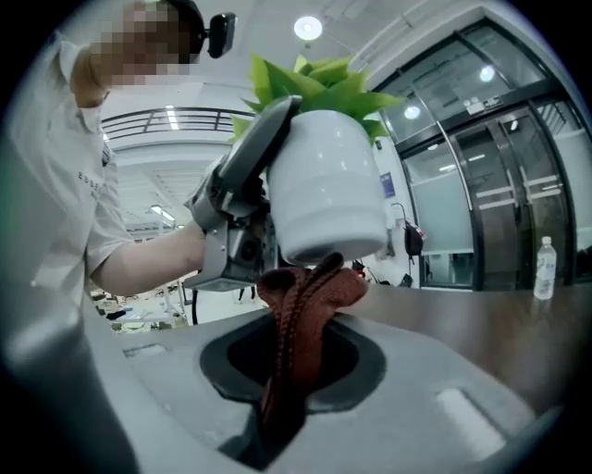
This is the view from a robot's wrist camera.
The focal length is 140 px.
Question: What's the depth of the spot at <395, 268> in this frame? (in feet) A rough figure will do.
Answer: Somewhere near 7 ft.

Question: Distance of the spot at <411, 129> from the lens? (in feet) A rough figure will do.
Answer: The depth is 6 ft.

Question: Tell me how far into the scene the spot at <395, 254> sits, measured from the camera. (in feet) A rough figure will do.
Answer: Its depth is about 7 ft.

